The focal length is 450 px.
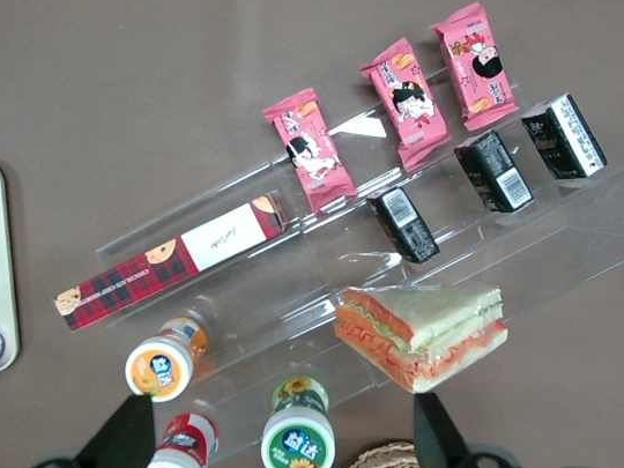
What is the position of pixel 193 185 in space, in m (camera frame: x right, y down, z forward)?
(-0.142, -0.058, 0.539)

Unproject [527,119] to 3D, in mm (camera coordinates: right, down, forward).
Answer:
(208, -110, 427)

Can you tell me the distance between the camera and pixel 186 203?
1.766 feet

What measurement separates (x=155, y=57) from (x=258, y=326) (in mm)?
344

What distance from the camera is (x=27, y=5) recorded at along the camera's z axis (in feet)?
1.719

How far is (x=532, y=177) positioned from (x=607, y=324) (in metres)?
0.224

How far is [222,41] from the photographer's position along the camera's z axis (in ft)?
1.725

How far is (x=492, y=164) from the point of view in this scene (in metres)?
0.392

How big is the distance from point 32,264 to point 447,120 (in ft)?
1.741

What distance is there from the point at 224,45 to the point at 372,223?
0.895ft

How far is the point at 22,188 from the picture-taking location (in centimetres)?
54.1

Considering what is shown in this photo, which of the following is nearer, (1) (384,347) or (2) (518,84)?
(1) (384,347)

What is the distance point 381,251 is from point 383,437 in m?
0.242

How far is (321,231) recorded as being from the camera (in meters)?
0.537

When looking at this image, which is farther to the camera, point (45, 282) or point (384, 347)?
point (45, 282)

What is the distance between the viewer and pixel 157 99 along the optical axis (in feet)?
1.744

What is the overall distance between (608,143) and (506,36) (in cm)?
17.8

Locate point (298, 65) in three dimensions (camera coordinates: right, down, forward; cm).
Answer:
(-1.5, -19.8, 52.7)

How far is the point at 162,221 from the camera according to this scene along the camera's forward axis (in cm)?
54.0

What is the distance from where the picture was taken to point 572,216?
393mm
